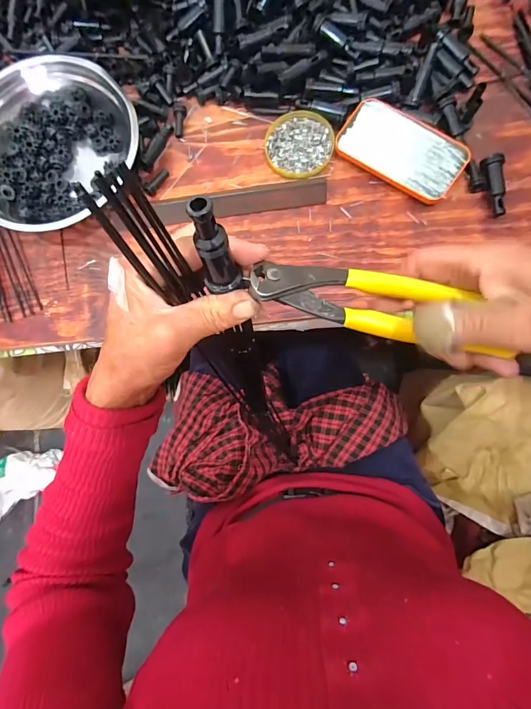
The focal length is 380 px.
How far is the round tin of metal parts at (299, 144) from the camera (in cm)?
46.9
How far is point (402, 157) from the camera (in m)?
0.442
